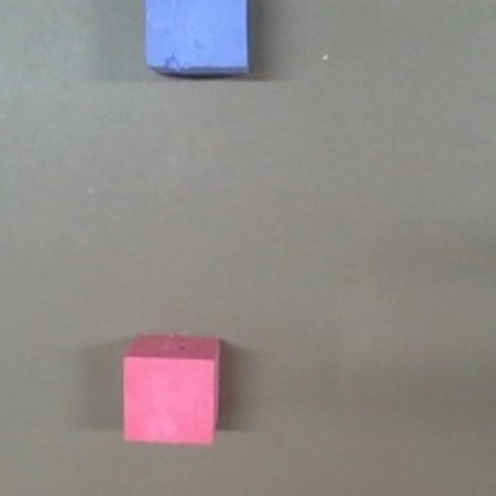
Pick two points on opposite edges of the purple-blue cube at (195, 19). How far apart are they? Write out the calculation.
Actual size ≈ 6.3 cm
Edge pixels: (144, 19), (250, 19)
Apparent size = 250 − 144 = 106 px
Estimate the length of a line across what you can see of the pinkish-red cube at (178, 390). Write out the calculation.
Actual size ≈ 6.4 cm
Edge pixels: (122, 390), (219, 390)
Apparent size = 219 − 122 = 97 px
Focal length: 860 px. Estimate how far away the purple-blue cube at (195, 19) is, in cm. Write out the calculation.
Depth = focal length × actual size ÷ apparent size = 860 × 6.3 ÷ 106 = 51.1 cm
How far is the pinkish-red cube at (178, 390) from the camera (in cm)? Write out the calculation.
Depth = focal length × actual size ÷ apparent size = 860 × 6.4 ÷ 97 = 56.7 cm
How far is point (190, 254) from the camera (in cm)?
60.2
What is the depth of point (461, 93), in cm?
57.8
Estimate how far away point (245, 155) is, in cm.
58.7
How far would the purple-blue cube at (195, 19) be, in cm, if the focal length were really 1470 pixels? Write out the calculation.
Depth = focal length × actual size ÷ apparent size = 1470 × 6.3 ÷ 106 = 87.4 cm
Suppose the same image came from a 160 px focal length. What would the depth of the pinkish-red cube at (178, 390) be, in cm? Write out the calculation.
Depth = focal length × actual size ÷ apparent size = 160 × 6.4 ÷ 97 = 10.6 cm
